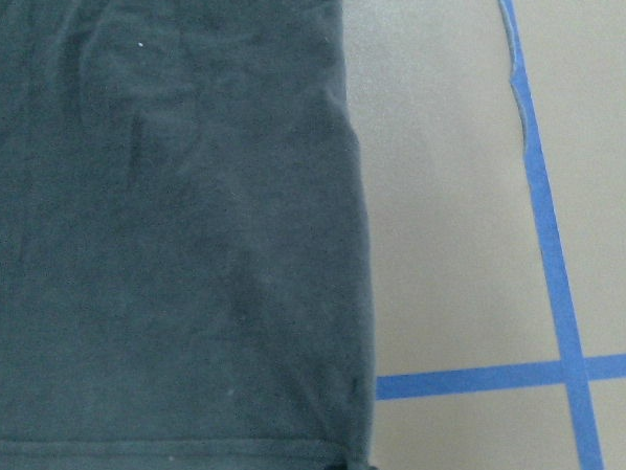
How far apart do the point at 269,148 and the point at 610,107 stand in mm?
170

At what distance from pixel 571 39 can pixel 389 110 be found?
102mm

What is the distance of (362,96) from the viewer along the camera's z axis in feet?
0.798

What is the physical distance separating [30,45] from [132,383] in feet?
0.579

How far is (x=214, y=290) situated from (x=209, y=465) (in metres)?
0.073

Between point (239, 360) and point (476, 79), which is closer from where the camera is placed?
point (239, 360)

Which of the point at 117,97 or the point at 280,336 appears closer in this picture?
the point at 280,336

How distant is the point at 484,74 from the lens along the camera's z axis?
9.65 inches

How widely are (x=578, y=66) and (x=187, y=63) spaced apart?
19.7 centimetres

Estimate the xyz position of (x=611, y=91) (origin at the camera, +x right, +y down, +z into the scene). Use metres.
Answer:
(0.150, -0.072, 0.242)

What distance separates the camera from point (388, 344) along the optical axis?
0.218m

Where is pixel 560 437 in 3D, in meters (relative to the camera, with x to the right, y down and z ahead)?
(0.106, 0.087, 0.209)

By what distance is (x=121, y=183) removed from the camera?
0.228 metres

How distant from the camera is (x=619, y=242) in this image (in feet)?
0.742

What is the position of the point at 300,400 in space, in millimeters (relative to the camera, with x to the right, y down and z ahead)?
(-5, 68, 201)

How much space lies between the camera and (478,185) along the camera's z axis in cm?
23.3

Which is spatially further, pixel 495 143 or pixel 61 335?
pixel 495 143

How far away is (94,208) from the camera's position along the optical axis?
227 millimetres

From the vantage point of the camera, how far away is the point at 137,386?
8.29 inches

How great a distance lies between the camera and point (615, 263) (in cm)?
22.4

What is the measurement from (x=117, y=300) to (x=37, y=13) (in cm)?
15.7
